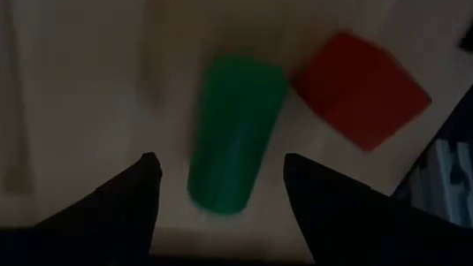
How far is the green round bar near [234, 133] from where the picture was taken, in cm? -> 10.3cm.
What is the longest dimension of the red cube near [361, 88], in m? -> 0.044m.
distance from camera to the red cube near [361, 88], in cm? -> 10.2cm.
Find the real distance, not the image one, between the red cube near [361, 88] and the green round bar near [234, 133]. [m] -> 0.048m.
